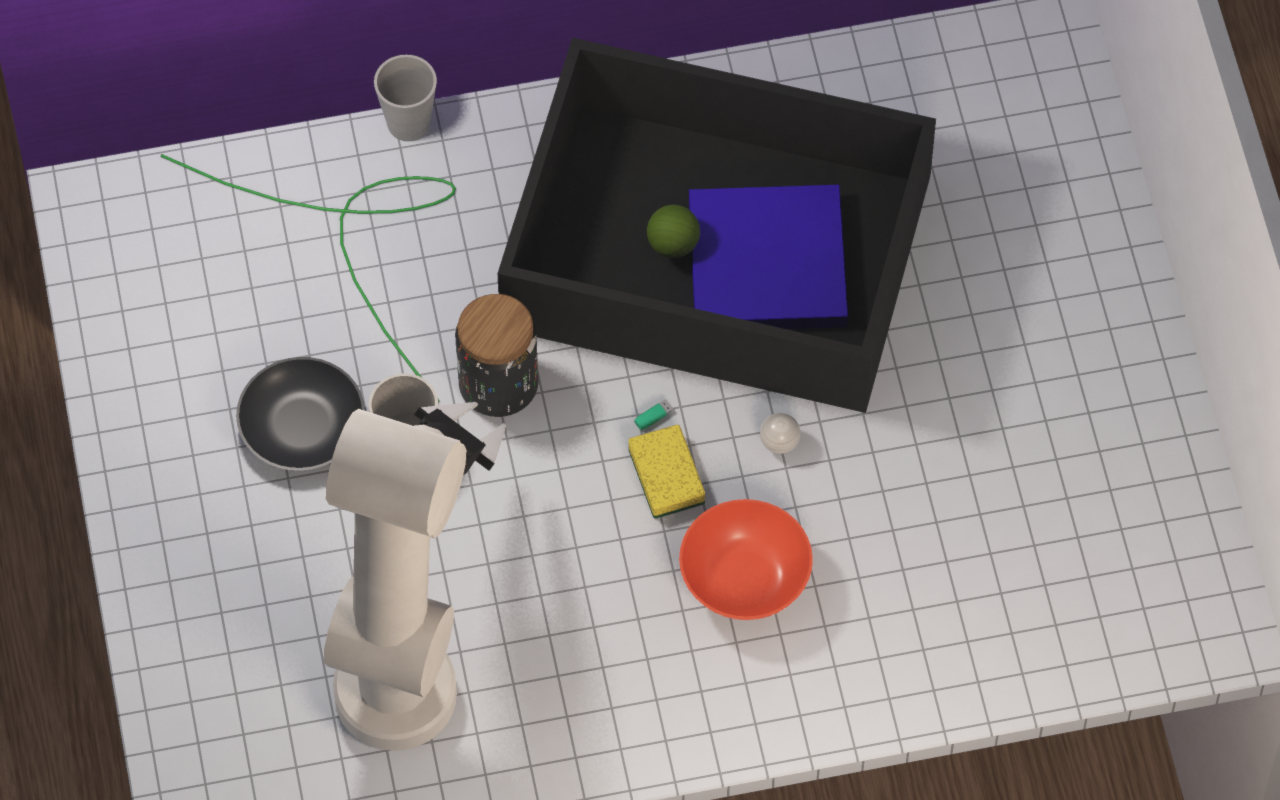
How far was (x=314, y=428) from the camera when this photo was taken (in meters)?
5.061

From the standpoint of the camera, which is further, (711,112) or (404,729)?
(711,112)

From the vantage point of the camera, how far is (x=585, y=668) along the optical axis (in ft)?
16.188

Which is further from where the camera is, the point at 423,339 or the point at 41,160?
the point at 41,160

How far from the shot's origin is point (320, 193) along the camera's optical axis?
17.061ft

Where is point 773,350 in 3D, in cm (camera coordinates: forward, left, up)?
(500.5, -13.9, 5.2)

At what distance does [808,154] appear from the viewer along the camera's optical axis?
17.100 ft

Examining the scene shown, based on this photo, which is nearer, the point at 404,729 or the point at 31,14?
the point at 404,729

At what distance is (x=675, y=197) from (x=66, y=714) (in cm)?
104.3

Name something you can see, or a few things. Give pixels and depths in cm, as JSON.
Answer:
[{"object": "bowl", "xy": [745, 559], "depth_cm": 498.8}, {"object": "plug", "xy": [653, 415], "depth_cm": 506.0}]

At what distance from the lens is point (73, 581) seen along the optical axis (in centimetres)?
575.5

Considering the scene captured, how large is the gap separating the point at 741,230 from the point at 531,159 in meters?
0.251

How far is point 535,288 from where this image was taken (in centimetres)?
502.2

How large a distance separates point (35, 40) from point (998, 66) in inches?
41.82

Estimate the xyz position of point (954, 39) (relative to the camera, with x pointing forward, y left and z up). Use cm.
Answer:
(529.1, -34.6, 39.6)

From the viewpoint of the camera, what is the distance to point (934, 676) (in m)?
4.929

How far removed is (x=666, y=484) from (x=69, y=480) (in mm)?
1085

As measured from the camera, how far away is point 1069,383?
5089mm
